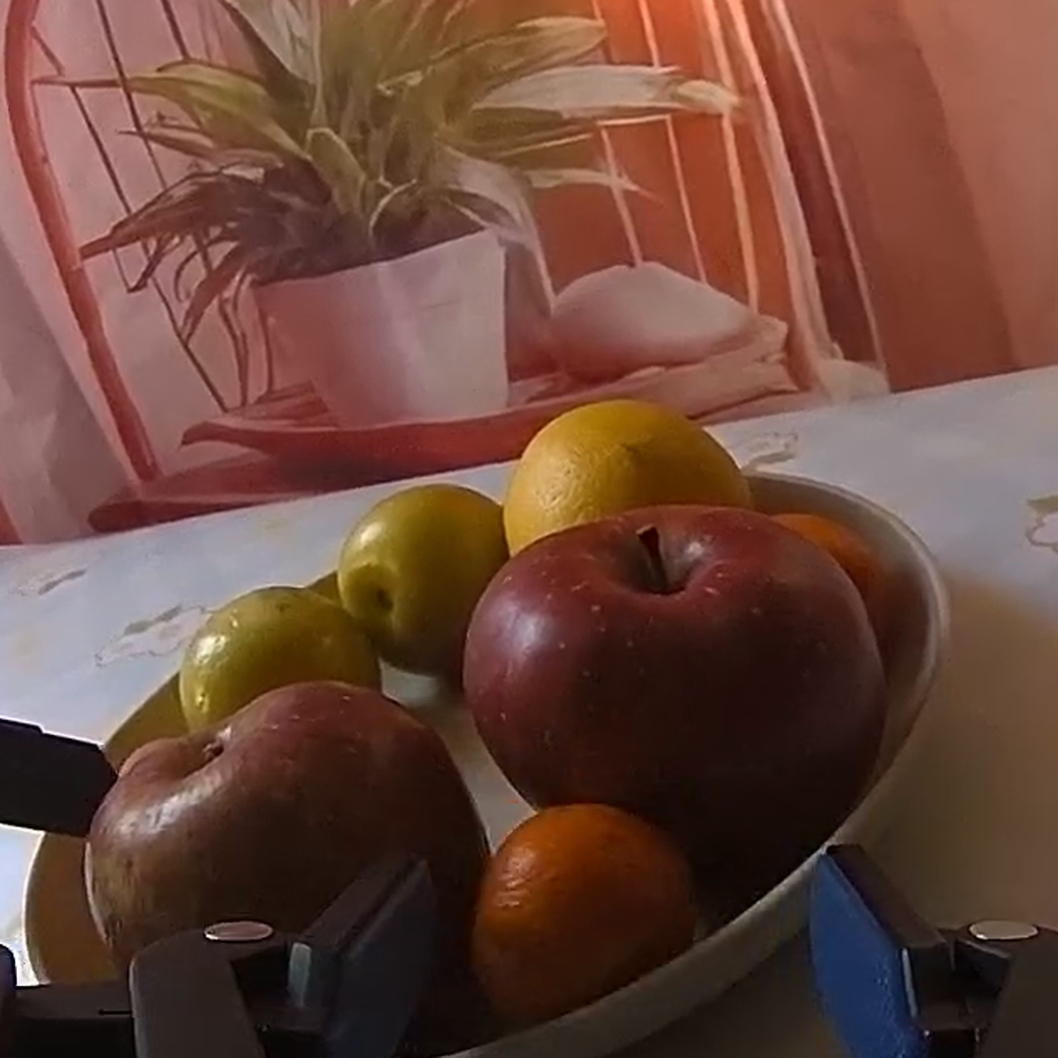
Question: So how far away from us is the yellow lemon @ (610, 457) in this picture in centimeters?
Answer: About 26.1 centimeters

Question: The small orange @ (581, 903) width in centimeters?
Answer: About 3.2 centimeters

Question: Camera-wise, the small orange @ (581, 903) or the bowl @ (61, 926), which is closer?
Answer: The small orange

